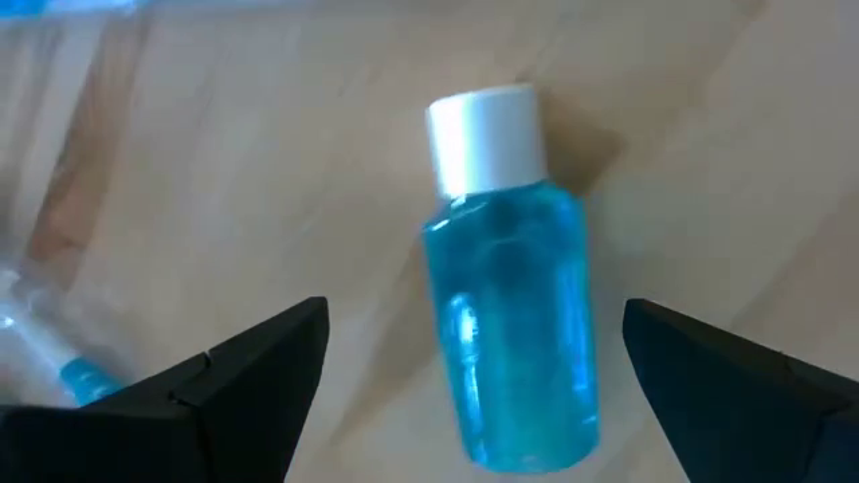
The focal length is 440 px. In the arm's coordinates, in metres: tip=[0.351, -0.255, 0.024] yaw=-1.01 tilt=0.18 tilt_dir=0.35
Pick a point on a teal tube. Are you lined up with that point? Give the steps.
Teal tube: pixel (508, 290)
Where the gripper would land: (472, 321)
Offset right in the image ≈ 0.006 m
Offset up in the image ≈ 0.012 m
Image right, in the arm's axes = (cos(yaw), sin(yaw)) = (cos(-1.01), sin(-1.01)) = (0.532, -0.847)
Image up, in the arm's axes = (-sin(yaw), cos(yaw)) = (0.847, 0.532)
Move = offset right × image right + offset up × image up = 0.006 × (0.532, -0.847) + 0.012 × (0.847, 0.532) = (0.013, 0.001) m
New position = tip + move = (0.351, -0.255) + (0.013, 0.001) = (0.364, -0.254) m
Length of the move = √(0.013² + 0.001²) = 0.013 m
Lined up (within 0.02 m)? 0.013 < 0.02, so yes
